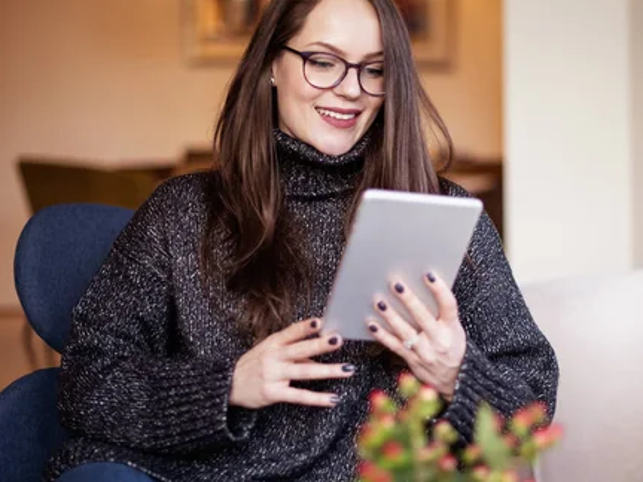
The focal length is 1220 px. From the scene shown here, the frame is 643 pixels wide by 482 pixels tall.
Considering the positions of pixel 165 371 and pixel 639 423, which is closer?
pixel 165 371

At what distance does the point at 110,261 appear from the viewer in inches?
69.4

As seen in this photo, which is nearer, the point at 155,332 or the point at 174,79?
the point at 155,332

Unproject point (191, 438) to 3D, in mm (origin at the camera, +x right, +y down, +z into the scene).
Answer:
(-170, 258, 1610)

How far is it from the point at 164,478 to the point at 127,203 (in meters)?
3.90

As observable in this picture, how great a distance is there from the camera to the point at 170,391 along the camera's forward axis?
1635mm

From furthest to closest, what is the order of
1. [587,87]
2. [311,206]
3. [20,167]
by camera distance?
[20,167] → [587,87] → [311,206]

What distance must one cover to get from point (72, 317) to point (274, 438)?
1.10 ft

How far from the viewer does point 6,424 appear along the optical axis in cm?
183

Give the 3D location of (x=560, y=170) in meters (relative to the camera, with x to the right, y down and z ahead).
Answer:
(0.72, -0.21, 3.67)

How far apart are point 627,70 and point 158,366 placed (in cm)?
239

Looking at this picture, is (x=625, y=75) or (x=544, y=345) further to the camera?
(x=625, y=75)

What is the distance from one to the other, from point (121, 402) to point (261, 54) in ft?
1.91

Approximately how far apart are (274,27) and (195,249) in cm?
36

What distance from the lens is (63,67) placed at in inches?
303

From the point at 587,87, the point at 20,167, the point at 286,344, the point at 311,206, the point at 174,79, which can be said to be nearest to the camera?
the point at 286,344

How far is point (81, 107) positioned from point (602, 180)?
15.4 feet

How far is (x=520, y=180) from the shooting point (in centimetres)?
369

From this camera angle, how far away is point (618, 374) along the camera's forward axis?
2.19 m

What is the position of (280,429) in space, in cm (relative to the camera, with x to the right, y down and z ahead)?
(-6, 26, 170)

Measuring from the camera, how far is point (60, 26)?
25.3 feet

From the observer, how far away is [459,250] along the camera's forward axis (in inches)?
56.1

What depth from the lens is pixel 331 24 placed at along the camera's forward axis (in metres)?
1.81
